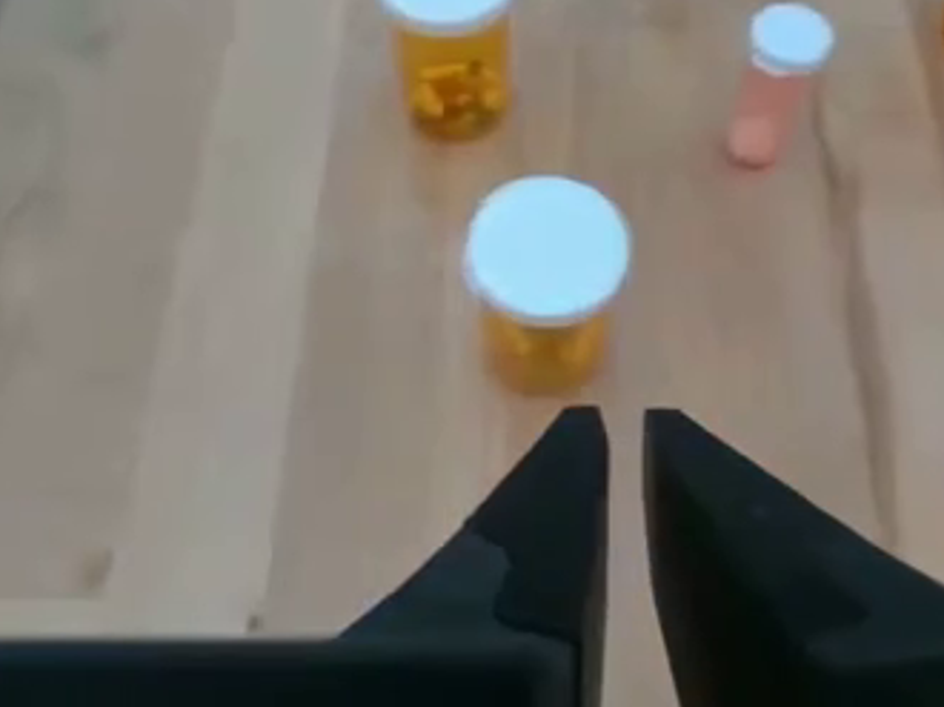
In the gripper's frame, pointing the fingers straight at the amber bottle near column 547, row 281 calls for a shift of 9 millimetres left and 27 millimetres down.
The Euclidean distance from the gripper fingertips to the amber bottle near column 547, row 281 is 142 millimetres.
